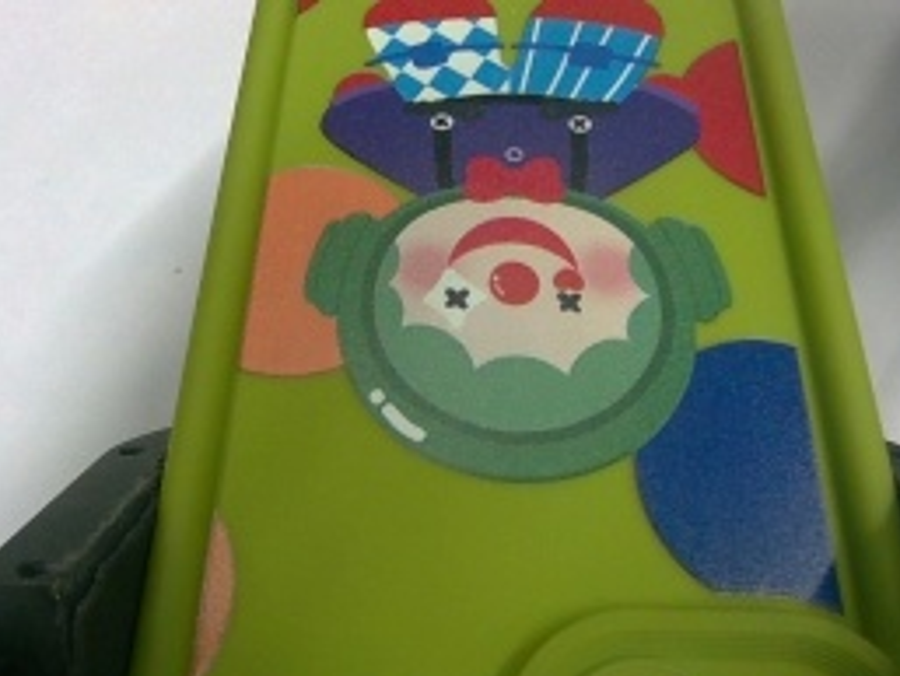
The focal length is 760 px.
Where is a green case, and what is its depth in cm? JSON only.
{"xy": [530, 618], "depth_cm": 6.6}
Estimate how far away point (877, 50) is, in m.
0.20
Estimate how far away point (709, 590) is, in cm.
6.8
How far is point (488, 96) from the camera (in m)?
0.09
